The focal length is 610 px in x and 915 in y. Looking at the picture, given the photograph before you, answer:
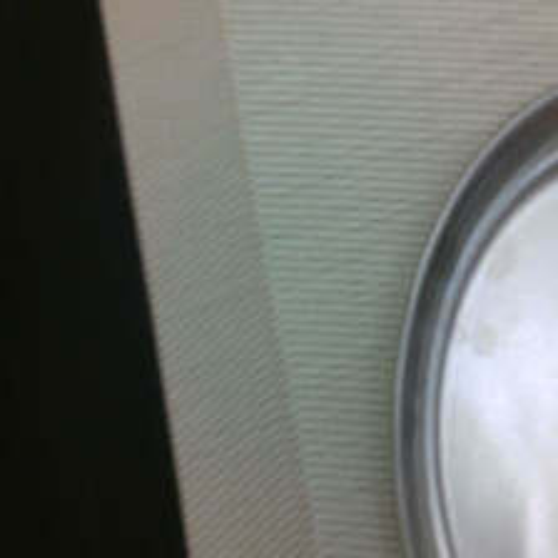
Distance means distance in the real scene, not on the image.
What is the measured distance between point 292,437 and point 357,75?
90mm

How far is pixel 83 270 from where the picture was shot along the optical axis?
0.722 feet

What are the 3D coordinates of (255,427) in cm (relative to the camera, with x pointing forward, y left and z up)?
(21.1, 1.1, -3.4)

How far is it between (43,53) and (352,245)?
0.405 ft

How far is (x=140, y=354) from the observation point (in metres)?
0.216

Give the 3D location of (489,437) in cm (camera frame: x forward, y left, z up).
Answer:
(20.9, -6.8, -3.6)

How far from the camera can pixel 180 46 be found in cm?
22.8

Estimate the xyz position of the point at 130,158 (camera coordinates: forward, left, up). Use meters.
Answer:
(0.224, 0.057, 0.030)

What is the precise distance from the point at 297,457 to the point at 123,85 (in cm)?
11.0

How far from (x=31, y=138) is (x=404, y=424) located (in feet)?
0.493

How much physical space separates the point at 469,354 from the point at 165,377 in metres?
0.106

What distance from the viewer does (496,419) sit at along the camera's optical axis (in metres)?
0.210

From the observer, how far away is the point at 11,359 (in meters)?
0.217

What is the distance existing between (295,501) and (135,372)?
6.3 centimetres

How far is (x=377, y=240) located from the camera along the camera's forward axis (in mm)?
218

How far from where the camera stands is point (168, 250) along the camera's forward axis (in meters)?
0.219

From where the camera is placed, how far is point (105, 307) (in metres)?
0.218

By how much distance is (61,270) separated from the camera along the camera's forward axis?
0.722 feet
